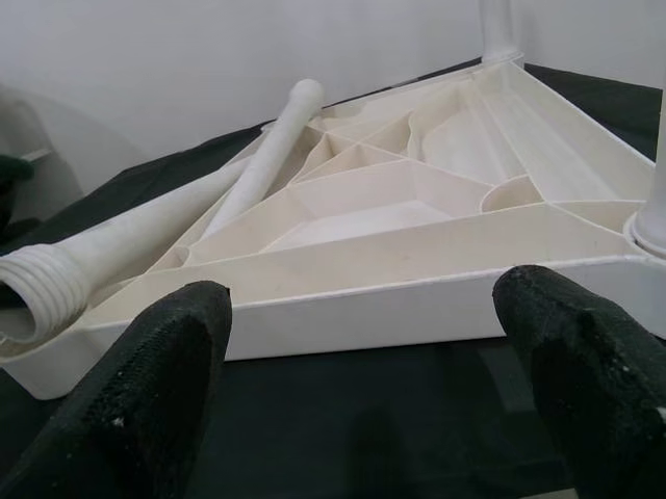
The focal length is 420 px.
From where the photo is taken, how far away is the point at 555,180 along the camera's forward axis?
0.258 meters

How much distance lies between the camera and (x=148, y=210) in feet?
1.068

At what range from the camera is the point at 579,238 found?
0.175m

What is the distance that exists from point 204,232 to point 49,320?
123 mm

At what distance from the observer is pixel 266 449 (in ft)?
0.552

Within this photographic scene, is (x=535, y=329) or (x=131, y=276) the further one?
(x=131, y=276)

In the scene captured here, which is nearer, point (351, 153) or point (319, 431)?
point (319, 431)

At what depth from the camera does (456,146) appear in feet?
1.251

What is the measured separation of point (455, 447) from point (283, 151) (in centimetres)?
35.1

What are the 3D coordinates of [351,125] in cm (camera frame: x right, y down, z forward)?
(2.3, -14.3, 50.8)

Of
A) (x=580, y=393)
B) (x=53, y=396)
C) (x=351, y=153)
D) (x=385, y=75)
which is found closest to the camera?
(x=580, y=393)

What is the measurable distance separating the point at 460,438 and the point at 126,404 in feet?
0.410

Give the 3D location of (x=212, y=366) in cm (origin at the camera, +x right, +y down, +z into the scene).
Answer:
(-2.4, 2.5, 8.6)

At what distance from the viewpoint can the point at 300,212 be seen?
345 millimetres

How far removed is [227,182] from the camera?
408 mm

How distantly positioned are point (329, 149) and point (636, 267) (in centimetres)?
36.9

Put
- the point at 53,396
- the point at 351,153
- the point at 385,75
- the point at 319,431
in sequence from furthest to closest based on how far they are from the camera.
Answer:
1. the point at 385,75
2. the point at 351,153
3. the point at 53,396
4. the point at 319,431

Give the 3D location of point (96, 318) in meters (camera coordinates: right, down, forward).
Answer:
(-0.130, 0.041, 0.234)

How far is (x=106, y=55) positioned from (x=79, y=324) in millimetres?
795

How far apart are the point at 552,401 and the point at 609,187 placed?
0.637 ft

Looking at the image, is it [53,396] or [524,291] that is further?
[53,396]

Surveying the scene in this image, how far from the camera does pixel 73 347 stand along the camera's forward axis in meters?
0.226

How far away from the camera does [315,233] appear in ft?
1.040
